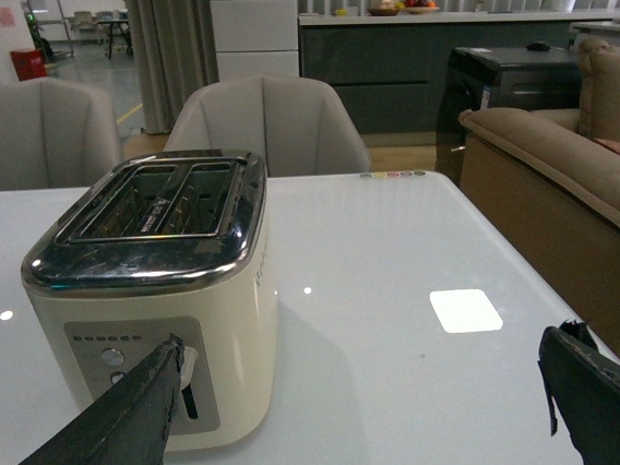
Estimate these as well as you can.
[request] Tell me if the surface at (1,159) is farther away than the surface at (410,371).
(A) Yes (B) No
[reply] (A)
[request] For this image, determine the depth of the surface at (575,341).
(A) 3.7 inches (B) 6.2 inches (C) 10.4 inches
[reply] (A)
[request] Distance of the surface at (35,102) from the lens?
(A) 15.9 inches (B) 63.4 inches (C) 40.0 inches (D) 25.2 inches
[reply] (C)
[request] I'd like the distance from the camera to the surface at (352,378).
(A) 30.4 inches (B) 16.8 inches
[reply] (B)
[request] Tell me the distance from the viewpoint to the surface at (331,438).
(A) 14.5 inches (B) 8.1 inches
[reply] (A)
